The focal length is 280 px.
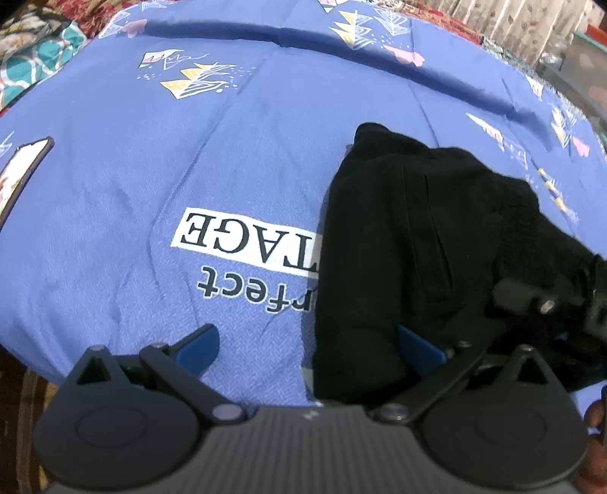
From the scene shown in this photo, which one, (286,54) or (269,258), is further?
(286,54)

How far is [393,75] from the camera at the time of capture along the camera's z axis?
0.427 meters

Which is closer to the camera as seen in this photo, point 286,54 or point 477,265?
point 477,265

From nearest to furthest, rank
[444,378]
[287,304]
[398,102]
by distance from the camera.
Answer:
[444,378], [287,304], [398,102]

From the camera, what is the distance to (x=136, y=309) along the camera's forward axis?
0.138 metres

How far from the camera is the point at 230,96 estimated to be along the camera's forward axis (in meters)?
0.266

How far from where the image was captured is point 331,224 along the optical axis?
17.2 cm

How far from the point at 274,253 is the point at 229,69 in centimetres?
30.0

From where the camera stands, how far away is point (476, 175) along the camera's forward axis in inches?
7.25

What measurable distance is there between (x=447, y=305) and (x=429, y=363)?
5.3 cm

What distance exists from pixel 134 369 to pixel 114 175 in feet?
0.593

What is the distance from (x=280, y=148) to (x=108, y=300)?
0.184 meters

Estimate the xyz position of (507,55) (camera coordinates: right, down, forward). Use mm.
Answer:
(641, -668, 561)

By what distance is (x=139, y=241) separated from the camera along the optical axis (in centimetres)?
16.1

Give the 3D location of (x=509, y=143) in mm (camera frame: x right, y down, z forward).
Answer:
(370, -218, 397)

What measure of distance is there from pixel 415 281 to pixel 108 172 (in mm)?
245

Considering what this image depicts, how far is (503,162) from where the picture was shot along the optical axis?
340mm

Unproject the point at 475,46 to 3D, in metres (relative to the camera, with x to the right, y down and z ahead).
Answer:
(0.396, -0.513, 0.443)

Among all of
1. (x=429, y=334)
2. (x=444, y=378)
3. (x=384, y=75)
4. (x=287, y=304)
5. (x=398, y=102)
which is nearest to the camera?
(x=444, y=378)

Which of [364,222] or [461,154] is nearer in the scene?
[364,222]

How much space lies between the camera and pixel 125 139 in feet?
0.678

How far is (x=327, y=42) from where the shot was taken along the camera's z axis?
15.83 inches

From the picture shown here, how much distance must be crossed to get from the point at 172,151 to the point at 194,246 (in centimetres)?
10.4
